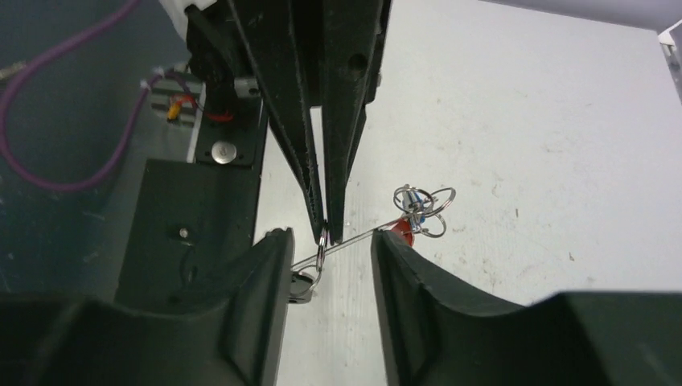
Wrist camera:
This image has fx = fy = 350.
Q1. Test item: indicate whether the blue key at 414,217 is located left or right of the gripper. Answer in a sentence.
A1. In the photo, the blue key at 414,217 is found to the right of the gripper.

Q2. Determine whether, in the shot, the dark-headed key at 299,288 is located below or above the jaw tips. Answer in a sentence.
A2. In the shot, the dark-headed key at 299,288 is below the jaw tips.

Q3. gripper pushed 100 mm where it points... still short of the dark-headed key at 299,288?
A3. no

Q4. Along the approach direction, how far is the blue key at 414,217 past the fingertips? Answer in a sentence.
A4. The fingertips would draw even with the blue key at 414,217 after a forward move of 17 cm.

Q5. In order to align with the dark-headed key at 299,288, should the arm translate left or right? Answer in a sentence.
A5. Relative to the end effector, the dark-headed key at 299,288 falls on the left.

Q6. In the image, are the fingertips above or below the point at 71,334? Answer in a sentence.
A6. In the image, the fingertips are above the point at 71,334.

